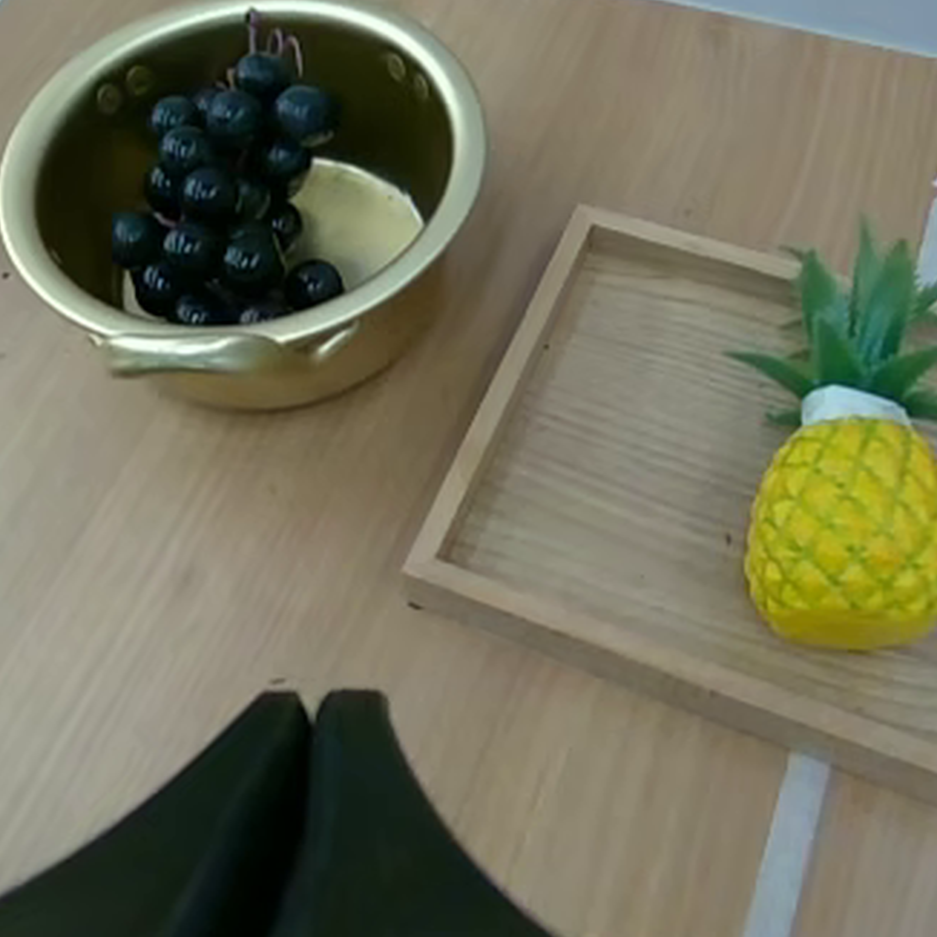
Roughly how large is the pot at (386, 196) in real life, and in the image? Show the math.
Real size ≈ 16.0 cm
Edges: (108, 37), (410, 340)
Apparent size = √((410 − 108)² + (340 − 37)²) = 428 px
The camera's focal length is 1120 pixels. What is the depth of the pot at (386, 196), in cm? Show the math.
Depth = focal length × real size / apparent size = 1120 × 16.0 / 428 = 41.9 cm
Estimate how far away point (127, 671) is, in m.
0.357
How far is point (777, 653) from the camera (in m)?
0.336
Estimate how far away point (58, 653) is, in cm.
36.1
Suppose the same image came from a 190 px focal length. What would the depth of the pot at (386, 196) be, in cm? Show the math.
Depth = focal length × real size / apparent size = 190 × 16.0 / 428 = 7.1 cm
